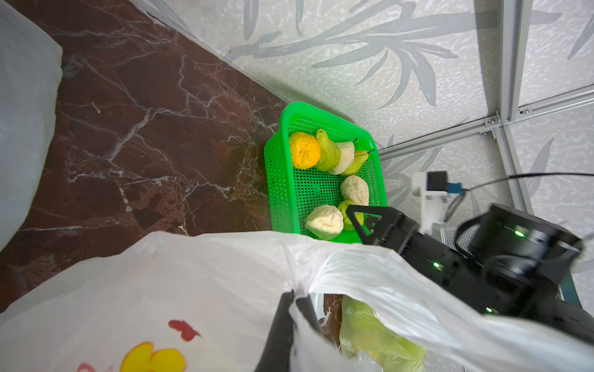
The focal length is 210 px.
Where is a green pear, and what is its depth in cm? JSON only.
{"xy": [362, 155], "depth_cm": 55.0}
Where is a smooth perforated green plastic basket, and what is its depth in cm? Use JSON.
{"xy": [294, 188], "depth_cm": 31.2}
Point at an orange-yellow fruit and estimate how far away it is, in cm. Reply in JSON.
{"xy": [306, 151], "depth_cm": 40.0}
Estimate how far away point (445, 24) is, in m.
0.355
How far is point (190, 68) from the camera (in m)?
0.326
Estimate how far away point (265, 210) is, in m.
0.388
